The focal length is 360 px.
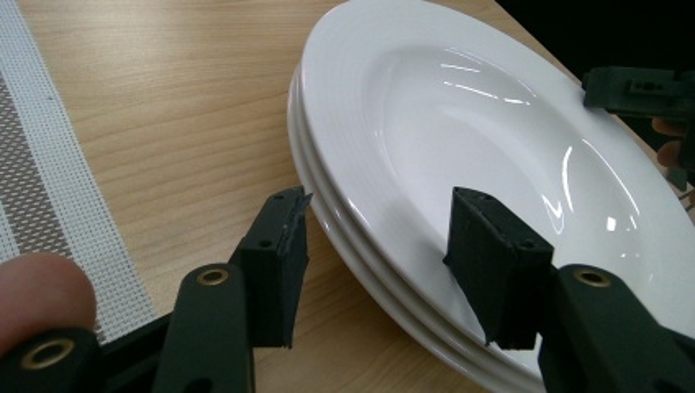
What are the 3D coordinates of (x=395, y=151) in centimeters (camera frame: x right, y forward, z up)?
(2.3, 17.3, 2.2)

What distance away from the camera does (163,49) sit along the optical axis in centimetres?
17.9

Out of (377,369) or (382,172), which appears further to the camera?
(377,369)

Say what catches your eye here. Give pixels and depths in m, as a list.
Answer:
- plates [492,164]: 0.202 m

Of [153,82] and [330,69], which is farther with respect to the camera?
[153,82]

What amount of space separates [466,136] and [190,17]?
0.564 ft

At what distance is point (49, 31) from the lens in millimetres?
158

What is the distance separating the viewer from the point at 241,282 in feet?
0.21

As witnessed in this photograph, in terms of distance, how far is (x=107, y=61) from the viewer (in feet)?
0.53

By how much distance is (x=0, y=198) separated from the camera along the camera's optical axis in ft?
0.38

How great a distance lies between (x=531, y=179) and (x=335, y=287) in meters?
0.14

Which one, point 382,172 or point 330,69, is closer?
point 382,172

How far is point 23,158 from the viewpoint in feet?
0.41

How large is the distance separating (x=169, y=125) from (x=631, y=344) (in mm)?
168

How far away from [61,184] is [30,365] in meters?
0.10

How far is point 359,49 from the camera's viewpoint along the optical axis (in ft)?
0.52

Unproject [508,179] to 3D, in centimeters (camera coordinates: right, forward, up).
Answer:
(9.1, 20.1, 1.0)

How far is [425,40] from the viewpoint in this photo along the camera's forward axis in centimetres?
19.2
